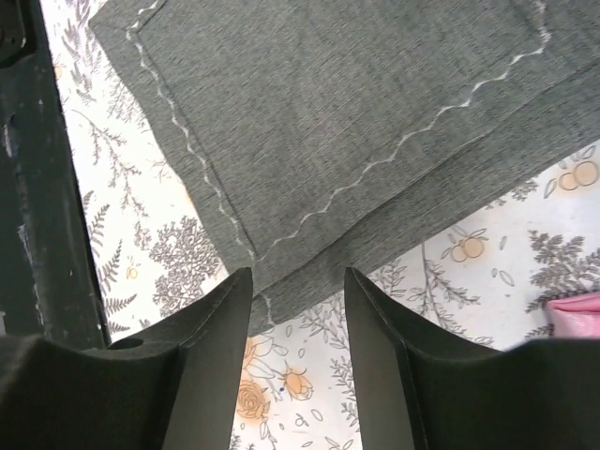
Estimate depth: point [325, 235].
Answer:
about 216 mm
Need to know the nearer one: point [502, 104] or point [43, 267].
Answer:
point [502, 104]
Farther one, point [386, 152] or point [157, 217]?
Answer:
point [157, 217]
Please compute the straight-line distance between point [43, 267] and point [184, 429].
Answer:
about 315 mm
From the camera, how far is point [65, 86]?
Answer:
about 291 mm
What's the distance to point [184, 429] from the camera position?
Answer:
about 69 mm
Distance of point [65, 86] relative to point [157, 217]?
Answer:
about 138 mm
